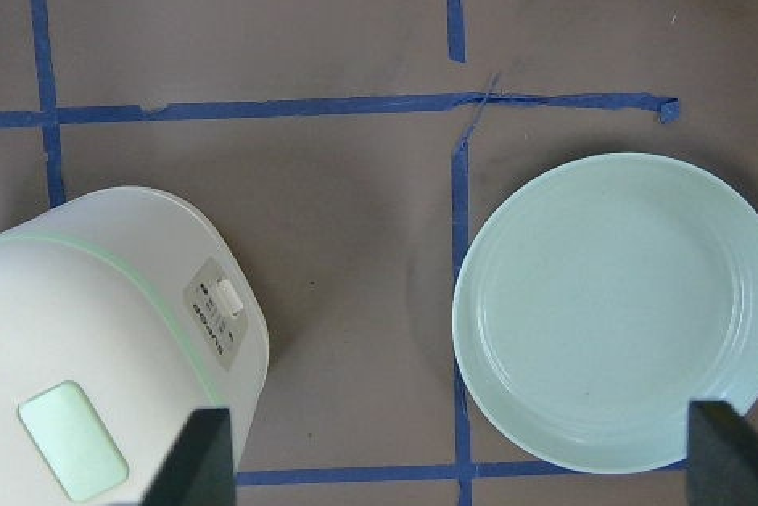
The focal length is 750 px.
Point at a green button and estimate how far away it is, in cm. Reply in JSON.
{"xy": [71, 439], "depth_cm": 28.3}
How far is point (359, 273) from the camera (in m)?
0.47
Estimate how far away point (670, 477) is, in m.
0.49
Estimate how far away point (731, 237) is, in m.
0.46
